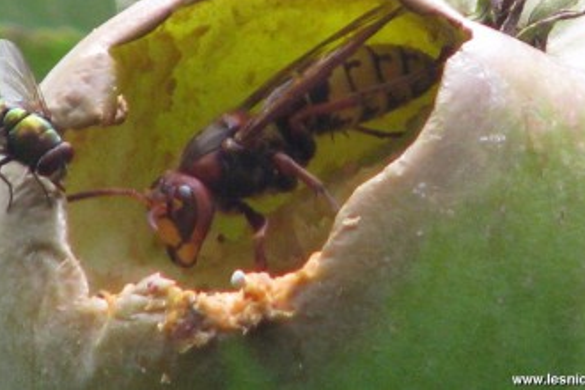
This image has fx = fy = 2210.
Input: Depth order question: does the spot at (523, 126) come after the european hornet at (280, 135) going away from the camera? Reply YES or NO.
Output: NO
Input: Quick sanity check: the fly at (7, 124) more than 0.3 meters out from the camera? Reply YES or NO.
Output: NO
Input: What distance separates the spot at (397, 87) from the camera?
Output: Around 16.9 centimeters
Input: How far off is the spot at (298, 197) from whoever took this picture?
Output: Around 17.8 centimeters
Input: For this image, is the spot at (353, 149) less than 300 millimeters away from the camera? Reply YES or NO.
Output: YES
